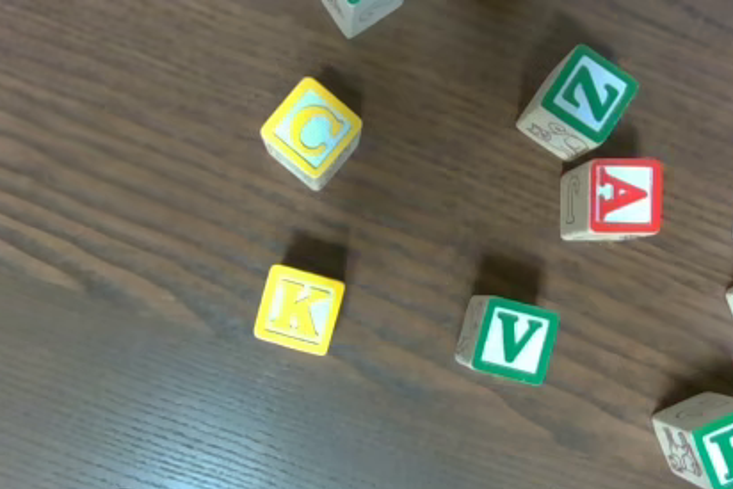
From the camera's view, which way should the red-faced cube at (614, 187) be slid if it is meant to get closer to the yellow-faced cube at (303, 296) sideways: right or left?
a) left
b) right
a) left
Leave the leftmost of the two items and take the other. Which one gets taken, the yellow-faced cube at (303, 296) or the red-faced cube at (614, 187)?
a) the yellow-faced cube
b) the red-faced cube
b) the red-faced cube
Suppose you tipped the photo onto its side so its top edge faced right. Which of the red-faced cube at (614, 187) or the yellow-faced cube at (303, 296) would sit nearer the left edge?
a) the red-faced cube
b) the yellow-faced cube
b) the yellow-faced cube
